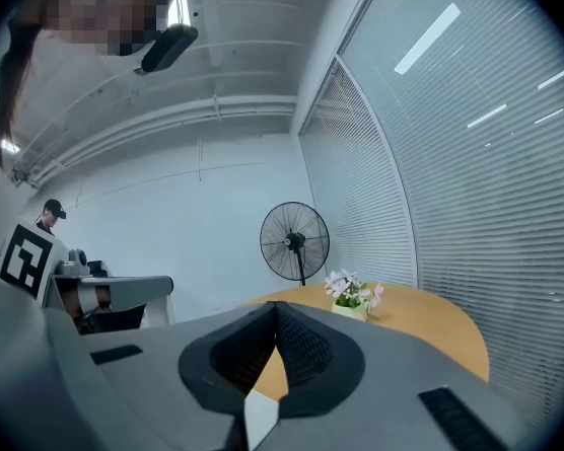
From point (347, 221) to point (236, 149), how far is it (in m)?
1.754

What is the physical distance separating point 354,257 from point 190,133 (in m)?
2.697

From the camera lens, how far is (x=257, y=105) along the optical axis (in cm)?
168.3

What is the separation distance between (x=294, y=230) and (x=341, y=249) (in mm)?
487

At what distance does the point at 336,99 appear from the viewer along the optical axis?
1.029 meters

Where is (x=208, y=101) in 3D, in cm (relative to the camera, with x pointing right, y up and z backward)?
(-85.3, 147.2, -140.6)

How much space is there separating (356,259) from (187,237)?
187.3 centimetres

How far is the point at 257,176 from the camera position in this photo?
6.459 feet

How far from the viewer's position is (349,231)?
4.008ft

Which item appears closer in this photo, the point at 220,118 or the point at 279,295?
the point at 279,295

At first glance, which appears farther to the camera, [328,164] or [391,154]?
[328,164]

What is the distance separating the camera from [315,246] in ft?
4.786

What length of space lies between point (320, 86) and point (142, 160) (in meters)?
2.566

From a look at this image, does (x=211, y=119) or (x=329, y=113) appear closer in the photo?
(x=329, y=113)

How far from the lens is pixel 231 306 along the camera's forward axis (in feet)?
5.582

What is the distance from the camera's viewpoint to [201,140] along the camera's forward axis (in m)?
1.917

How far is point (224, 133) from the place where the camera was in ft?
6.550

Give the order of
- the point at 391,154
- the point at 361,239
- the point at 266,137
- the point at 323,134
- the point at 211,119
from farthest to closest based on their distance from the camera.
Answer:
the point at 266,137 > the point at 211,119 > the point at 323,134 > the point at 361,239 > the point at 391,154

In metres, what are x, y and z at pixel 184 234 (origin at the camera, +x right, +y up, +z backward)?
(-1.225, -0.114, -1.710)

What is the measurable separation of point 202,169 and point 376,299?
2231 mm

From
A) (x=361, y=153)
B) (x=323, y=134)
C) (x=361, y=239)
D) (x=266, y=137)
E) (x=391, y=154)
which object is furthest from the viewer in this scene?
(x=266, y=137)

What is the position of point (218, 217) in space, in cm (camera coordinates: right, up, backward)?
(-78.8, 10.2, -181.2)

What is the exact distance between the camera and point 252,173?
77.38 inches
